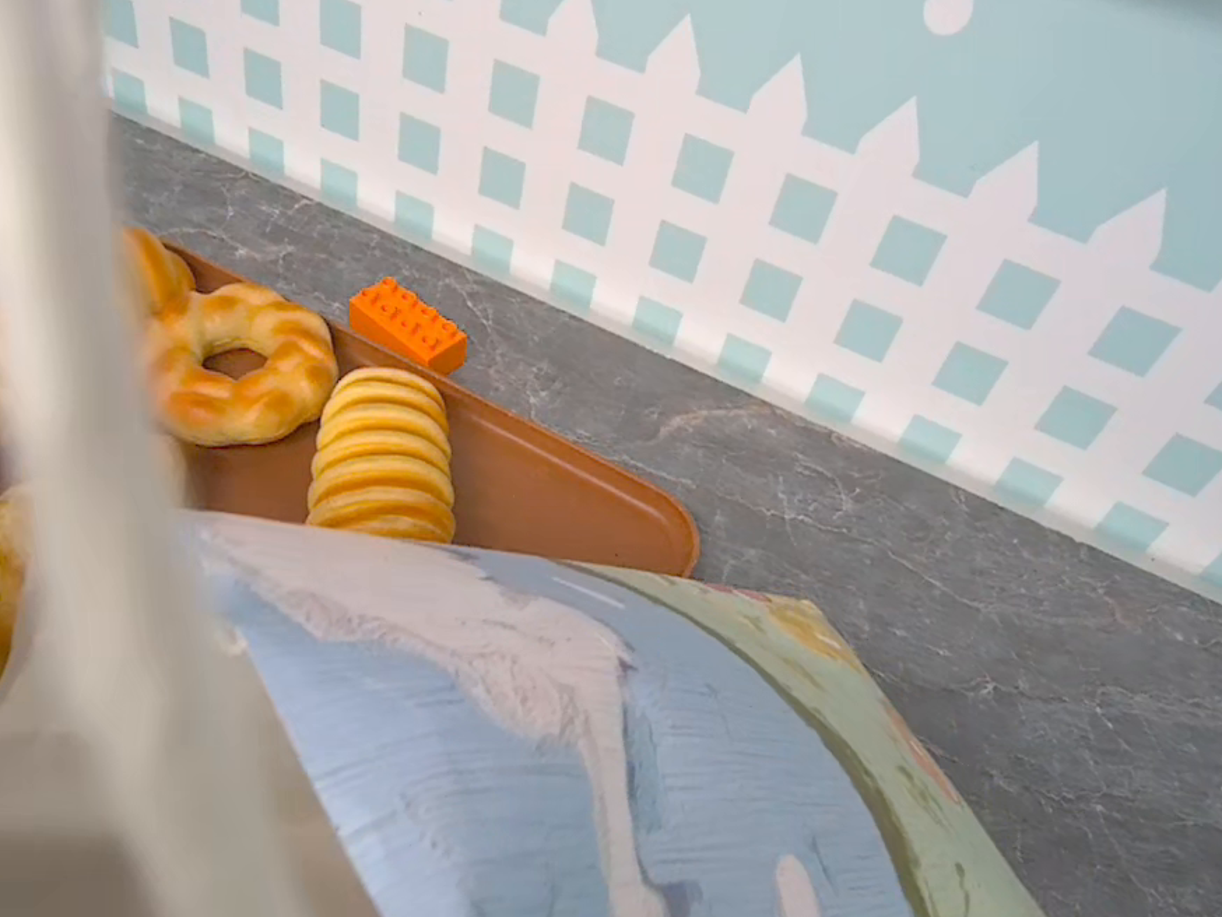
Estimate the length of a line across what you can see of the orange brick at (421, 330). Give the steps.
True size ≈ 6.9 cm
Edges: (357, 295), (465, 354)
Apparent size = √((465 − 357)² + (354 − 295)²) = 123 px
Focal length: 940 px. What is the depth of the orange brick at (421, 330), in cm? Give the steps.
Depth = focal length × true size / apparent size = 940 × 6.9 / 123 = 52.7 cm
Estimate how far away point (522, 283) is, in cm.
63.2
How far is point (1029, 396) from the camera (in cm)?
52.4
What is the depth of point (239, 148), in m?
0.675
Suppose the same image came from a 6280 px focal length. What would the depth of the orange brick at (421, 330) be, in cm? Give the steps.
Depth = focal length × true size / apparent size = 6280 × 6.9 / 123 = 352.3 cm
